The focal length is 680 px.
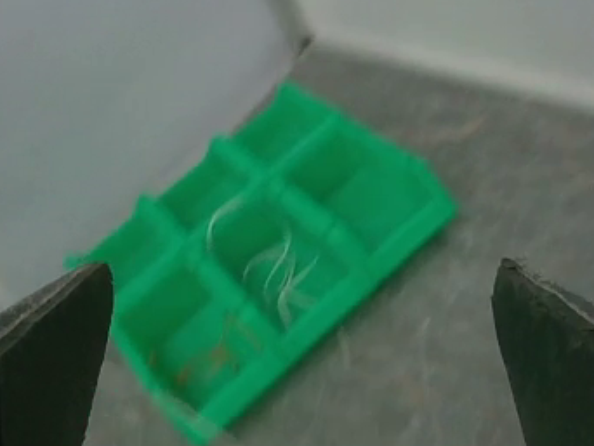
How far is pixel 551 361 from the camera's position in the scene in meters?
0.116

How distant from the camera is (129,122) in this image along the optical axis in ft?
3.186

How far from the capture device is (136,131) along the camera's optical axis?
98.6 centimetres

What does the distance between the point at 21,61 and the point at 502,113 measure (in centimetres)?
60.1

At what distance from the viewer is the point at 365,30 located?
1015 millimetres

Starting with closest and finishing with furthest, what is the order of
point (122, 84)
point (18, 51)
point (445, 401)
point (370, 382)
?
point (445, 401), point (370, 382), point (18, 51), point (122, 84)

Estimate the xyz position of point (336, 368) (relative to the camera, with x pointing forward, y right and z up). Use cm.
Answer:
(70.0, 4.0, -14.8)

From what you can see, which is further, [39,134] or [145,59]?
[145,59]

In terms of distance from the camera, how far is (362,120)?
0.927 m

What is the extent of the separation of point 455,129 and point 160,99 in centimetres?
43.1

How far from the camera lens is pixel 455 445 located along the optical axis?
0.608 metres

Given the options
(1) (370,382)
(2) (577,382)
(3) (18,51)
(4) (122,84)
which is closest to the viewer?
(2) (577,382)

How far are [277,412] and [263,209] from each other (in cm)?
23.2

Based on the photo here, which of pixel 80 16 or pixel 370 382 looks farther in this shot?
pixel 80 16

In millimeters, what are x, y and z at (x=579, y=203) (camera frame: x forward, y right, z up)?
(715, 300, 21)

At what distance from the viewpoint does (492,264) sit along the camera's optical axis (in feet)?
2.326

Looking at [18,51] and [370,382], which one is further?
[18,51]

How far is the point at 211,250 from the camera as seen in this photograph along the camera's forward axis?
0.784 m

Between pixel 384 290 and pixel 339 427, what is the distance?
0.156m

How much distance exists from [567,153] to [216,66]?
0.539 metres

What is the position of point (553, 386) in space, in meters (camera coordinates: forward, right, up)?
(0.116, 0.044, -0.028)

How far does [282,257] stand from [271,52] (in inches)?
17.14

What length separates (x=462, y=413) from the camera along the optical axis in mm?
623
